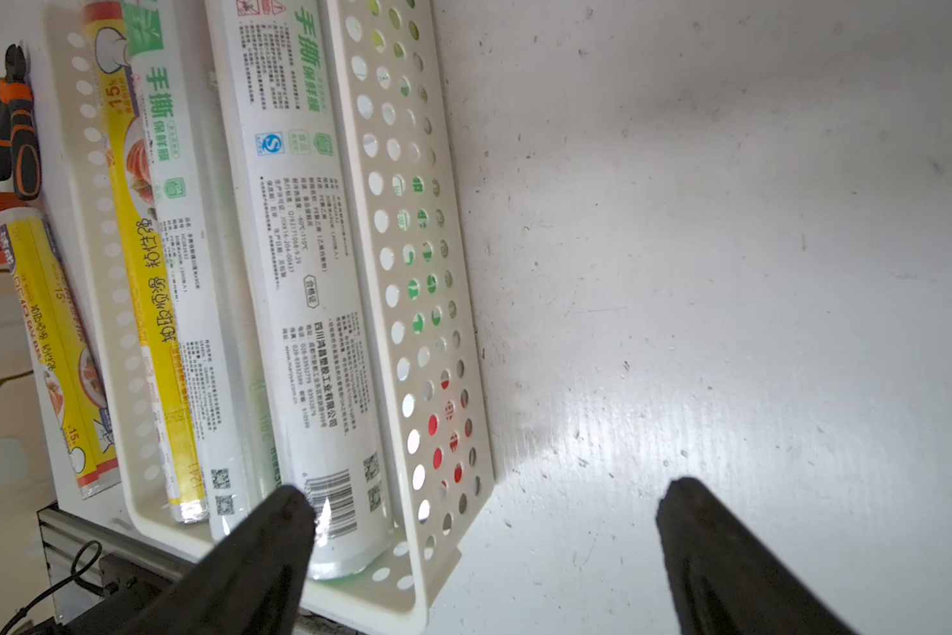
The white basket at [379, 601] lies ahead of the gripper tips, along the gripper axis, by 44 millimetres.
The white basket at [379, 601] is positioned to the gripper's left.
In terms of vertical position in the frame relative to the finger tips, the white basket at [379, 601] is further down.
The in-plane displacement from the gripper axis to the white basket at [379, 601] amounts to 40 millimetres left and 116 millimetres down.
